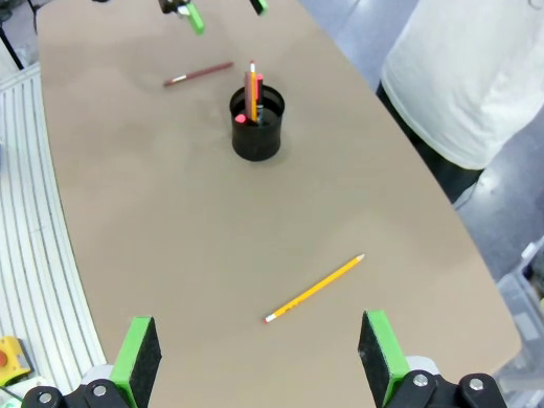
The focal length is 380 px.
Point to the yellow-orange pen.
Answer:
(316, 288)

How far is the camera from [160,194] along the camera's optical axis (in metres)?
0.594

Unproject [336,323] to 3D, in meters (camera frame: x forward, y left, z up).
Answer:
(0.523, -0.093, -0.170)

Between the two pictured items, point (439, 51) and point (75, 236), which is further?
point (439, 51)

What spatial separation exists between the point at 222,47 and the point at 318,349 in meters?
0.591

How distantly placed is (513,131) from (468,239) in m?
0.270

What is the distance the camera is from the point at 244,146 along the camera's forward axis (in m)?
0.596

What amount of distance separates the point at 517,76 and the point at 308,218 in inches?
17.38

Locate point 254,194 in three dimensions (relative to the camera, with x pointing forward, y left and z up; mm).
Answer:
(601, 27, 16)

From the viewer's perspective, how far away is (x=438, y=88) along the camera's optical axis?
2.249 feet

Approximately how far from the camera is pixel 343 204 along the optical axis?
23.58 inches

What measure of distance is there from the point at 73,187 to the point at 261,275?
35.2cm

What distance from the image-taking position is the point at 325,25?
2122 mm

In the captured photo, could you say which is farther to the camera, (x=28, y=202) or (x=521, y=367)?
(x=521, y=367)

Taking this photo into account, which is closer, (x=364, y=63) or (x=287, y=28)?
(x=287, y=28)

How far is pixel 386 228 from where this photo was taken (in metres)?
0.586

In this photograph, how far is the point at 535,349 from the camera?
1322 mm

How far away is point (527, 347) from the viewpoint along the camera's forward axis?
1.349 metres
